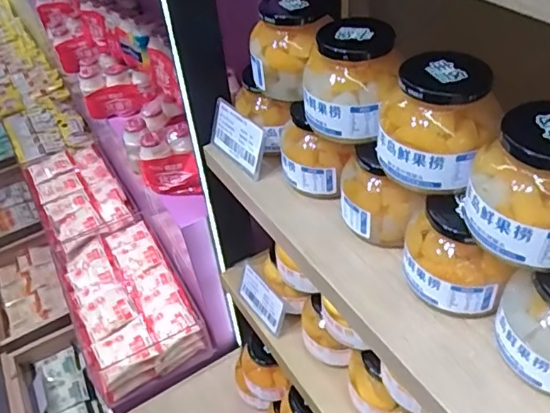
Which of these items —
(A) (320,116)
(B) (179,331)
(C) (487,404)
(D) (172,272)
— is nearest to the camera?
(C) (487,404)

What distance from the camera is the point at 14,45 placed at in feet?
5.849

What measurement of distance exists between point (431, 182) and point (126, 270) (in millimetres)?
718

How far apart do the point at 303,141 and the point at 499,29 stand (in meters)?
0.224

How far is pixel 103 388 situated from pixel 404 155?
664 millimetres

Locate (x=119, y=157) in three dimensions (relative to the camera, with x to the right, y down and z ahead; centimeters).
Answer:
(-38.4, -12.2, 131.3)

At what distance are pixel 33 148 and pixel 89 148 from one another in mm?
138

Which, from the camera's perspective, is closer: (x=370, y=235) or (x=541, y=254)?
(x=541, y=254)

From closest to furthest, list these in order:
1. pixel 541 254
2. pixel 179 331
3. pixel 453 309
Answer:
pixel 541 254
pixel 453 309
pixel 179 331

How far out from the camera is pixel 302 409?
0.668m

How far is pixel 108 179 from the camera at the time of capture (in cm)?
118.2

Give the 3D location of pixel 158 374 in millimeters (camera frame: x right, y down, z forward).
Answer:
(-192, 277, 880)

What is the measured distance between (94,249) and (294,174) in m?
0.623

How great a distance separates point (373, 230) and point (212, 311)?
18.18 inches

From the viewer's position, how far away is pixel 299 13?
48.5 centimetres

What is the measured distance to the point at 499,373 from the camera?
386 millimetres

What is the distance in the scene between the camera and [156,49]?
797mm

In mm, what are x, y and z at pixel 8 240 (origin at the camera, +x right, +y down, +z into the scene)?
(-725, 91, 1452)

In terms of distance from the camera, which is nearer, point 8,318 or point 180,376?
point 180,376

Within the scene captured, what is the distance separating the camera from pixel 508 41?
0.522 meters

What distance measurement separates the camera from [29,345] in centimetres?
117.1

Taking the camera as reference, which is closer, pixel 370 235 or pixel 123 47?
pixel 370 235

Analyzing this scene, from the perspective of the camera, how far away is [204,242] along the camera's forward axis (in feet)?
2.523
